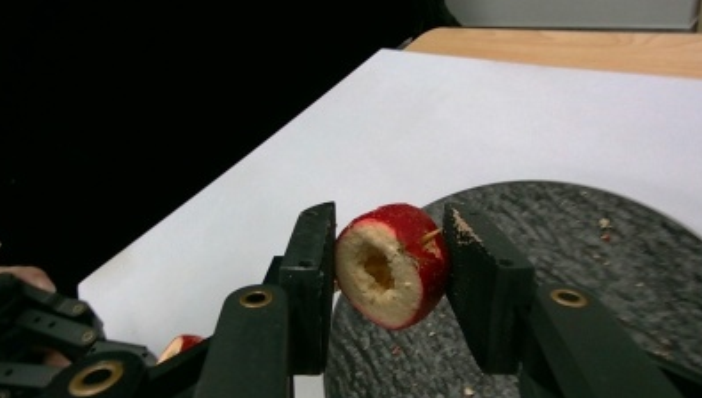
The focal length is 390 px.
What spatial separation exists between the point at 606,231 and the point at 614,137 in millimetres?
102

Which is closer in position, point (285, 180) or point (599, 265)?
point (599, 265)

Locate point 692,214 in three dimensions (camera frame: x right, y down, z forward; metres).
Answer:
(0.195, 0.009, 0.215)

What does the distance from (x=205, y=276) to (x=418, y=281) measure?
332 mm

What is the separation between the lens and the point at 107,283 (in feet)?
1.437

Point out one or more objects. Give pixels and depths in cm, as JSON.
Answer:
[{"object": "black plate", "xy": [606, 281], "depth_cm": 19.7}]

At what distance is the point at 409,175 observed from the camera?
0.347m

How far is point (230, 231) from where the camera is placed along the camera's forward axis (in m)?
0.406

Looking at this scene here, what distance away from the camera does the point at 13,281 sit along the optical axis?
0.236 meters

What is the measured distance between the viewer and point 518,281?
0.068 metres

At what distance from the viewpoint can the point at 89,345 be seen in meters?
0.228

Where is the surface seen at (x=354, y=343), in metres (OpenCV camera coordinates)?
(0.002, 0.087, 0.233)

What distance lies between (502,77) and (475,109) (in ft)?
0.171

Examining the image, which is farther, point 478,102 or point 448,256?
point 478,102

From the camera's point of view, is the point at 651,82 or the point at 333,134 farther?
the point at 333,134

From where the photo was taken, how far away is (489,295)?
0.236 feet

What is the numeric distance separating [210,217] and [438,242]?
1.296 feet

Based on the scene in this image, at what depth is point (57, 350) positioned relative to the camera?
0.234 meters
